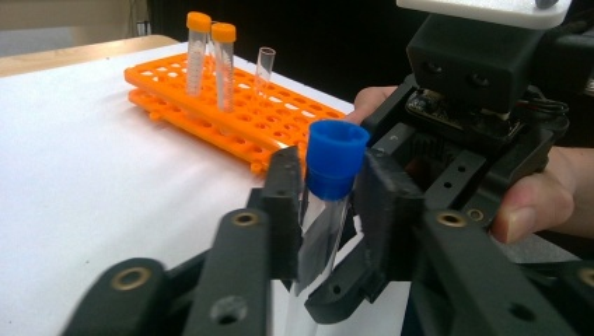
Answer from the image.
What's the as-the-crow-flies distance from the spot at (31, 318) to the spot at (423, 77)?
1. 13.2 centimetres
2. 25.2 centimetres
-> 2.
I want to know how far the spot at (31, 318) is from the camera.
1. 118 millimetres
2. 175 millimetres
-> 2.
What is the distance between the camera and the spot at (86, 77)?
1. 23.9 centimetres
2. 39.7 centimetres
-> 2.
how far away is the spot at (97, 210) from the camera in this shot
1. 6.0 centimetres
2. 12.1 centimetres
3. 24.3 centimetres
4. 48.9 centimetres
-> 3.
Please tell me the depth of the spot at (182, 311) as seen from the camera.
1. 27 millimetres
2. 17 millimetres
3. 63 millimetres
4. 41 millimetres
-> 3.
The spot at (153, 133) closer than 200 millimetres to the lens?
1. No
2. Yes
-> 1.
